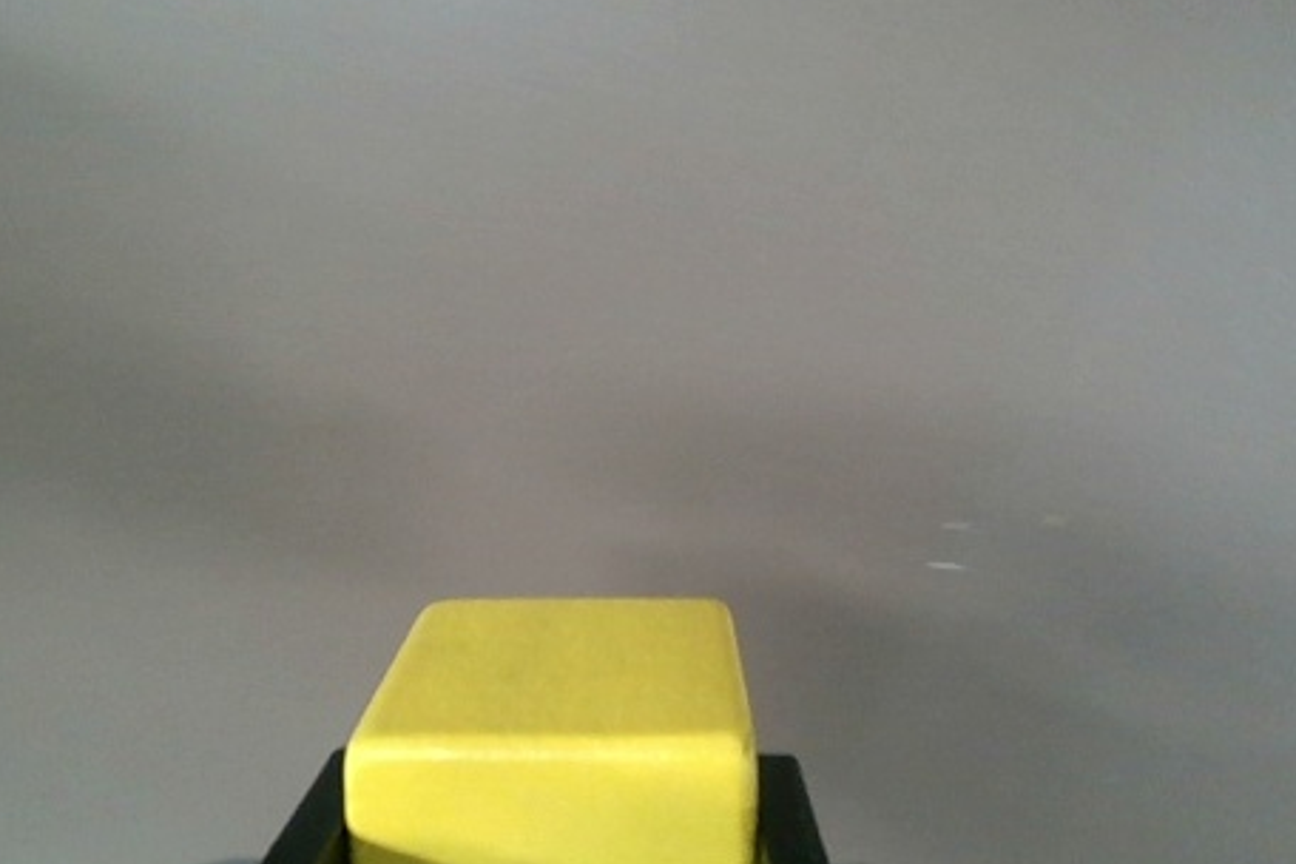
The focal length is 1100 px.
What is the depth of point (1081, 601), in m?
0.305
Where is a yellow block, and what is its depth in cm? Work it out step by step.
Pixel: (552, 757)
Edge pixels: (356, 845), (754, 845)
Apparent size = 754 - 356 = 398 px
Actual size ≈ 4.6 cm
Distance = focal length * actual size / apparent size = 1100 * 4.6 / 398 = 12.7 cm
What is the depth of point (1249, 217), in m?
0.281
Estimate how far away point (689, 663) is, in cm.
14.8
